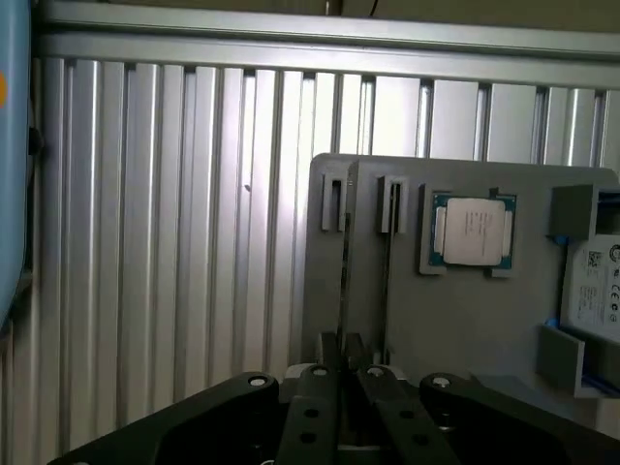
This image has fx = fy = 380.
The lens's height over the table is 26.0 cm.
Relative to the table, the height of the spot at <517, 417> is 17.8 cm.
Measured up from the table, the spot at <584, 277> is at 3.4 cm.
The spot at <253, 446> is 16.3 cm above the table.
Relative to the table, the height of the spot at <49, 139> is 0.0 cm.
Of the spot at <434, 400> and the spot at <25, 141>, the spot at <434, 400> is higher.
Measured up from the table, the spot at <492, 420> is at 17.3 cm.
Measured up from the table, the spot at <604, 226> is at 4.4 cm.
